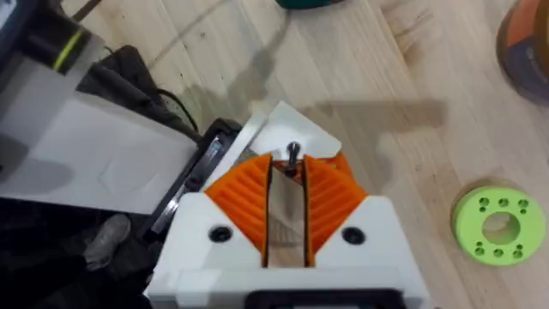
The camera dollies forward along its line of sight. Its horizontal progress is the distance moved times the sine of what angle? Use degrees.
13°

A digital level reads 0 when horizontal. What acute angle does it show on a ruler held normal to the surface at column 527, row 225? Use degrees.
89°

